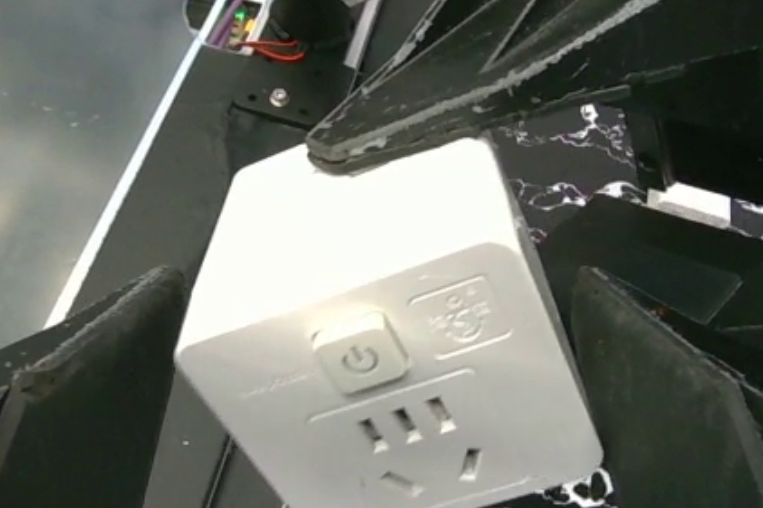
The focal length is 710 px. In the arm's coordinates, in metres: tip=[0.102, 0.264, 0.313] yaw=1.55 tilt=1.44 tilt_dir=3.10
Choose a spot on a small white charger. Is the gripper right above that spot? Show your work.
Small white charger: pixel (373, 344)
Spot straight below the gripper: (374, 286)
Error right in the image ~ -0.005 m
Error up in the image ~ -0.025 m
Image right, in the arm's axes = (cos(yaw), sin(yaw)) = (cos(1.55), sin(1.55)) = (0.021, 1.000)
Image up, in the arm's axes = (-sin(yaw), cos(yaw)) = (-1.000, 0.021)
Move = error right * image right + error up * image up = -0.005 * (0.021, 1.000) + (-0.025) * (-1.000, 0.021) = (0.025, -0.006) m
New position = tip + move = (0.102, 0.264) + (0.025, -0.006) = (0.127, 0.258) m
Distance to move = sqrt(0.025**2 + (-0.006)**2) = 0.026 m
Lined up (within 0.02 m)? 0.026 >= 0.02, so no
